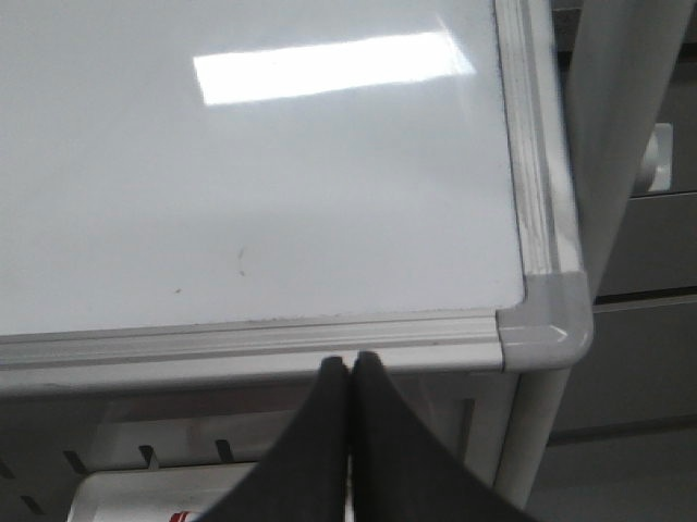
Between the spot at pixel (408, 489) and the spot at pixel (535, 47), the one that comes first in depth is the spot at pixel (408, 489).
The spot at pixel (22, 67) sits 19.6 centimetres from the camera.
The distance between the lens and the spot at pixel (233, 326) is 17.6 centimetres.
The camera sees the spot at pixel (460, 326) at a depth of 17.5 centimetres.
